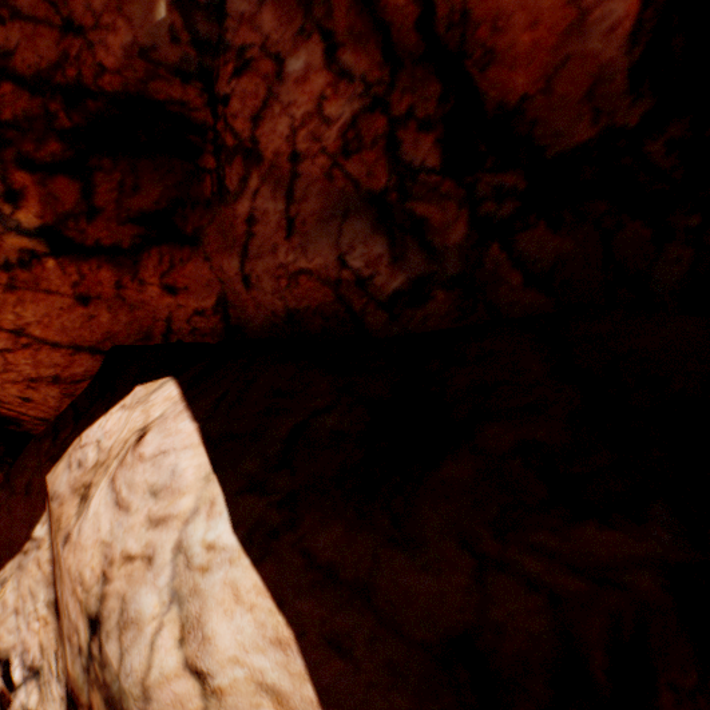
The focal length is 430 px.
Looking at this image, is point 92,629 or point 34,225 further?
point 34,225

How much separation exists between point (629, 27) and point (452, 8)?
55.2 inches

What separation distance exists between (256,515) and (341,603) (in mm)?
1062

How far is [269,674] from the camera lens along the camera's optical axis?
123 inches

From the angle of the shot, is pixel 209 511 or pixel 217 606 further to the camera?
pixel 209 511

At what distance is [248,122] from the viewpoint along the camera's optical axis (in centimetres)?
450

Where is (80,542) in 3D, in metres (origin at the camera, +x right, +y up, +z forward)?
(-3.11, -2.13, 4.62)

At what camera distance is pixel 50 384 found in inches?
247

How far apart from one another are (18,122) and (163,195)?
1.56 m

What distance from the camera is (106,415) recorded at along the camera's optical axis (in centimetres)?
596

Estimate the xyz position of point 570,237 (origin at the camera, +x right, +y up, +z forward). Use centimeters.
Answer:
(225, 122, 468)

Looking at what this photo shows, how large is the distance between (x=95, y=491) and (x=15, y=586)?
10.3 feet

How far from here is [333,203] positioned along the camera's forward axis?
4.66m

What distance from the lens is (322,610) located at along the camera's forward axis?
3.09m

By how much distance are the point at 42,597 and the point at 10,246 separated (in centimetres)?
480

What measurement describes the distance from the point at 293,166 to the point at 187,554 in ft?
13.1

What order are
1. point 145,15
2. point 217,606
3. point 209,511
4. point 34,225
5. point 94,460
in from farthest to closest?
point 94,460 > point 34,225 > point 145,15 > point 209,511 > point 217,606

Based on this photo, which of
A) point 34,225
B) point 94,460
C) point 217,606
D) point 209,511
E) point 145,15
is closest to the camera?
point 217,606

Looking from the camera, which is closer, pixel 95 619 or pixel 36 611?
pixel 95 619

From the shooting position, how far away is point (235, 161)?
15.4 ft

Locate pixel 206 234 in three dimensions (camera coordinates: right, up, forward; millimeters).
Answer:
(-1893, 1507, 5455)

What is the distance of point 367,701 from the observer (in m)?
2.88

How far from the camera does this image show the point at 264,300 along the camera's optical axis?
5394mm
